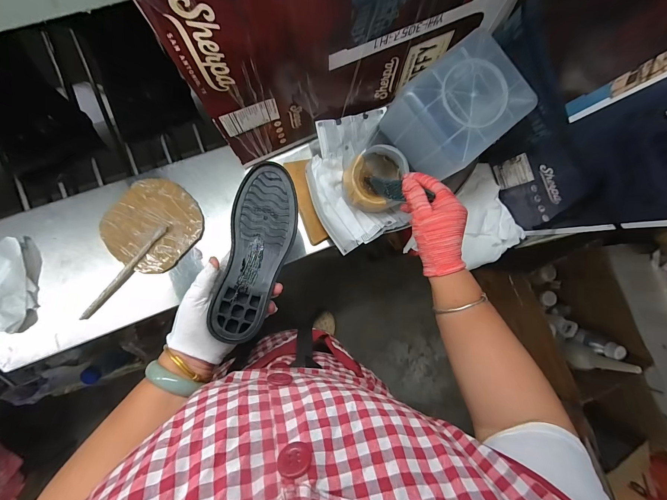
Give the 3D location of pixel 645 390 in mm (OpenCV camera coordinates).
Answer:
(1036, 465, 958)

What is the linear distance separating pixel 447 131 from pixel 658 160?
8.27 inches

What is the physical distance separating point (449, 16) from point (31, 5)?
45.6cm

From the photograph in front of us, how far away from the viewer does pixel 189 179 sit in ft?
1.684

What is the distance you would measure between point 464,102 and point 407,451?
0.390 meters

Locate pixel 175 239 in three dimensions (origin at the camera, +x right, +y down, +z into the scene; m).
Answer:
(-0.270, -0.019, 0.493)

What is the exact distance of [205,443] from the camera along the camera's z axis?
0.667 ft

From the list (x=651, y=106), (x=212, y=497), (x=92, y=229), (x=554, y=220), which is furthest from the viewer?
(x=92, y=229)

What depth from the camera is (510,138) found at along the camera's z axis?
0.465 m

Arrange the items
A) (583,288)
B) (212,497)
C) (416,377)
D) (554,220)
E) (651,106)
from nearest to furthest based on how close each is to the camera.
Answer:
(212,497), (651,106), (554,220), (583,288), (416,377)

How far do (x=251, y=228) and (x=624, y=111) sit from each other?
1.417 feet

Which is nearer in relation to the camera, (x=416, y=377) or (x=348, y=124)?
(x=348, y=124)

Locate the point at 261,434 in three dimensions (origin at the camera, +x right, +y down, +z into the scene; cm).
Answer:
(-5.4, 13.8, 21.5)

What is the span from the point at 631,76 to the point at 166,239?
640 mm

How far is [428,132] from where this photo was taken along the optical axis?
37.8cm

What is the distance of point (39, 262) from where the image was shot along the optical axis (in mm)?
492

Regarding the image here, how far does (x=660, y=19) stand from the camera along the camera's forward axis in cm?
26.1

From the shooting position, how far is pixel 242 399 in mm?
238

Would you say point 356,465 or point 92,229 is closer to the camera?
point 356,465

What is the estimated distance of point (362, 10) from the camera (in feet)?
1.075

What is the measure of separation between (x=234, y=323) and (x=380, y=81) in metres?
0.425

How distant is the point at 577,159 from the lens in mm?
376

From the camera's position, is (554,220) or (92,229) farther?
(92,229)
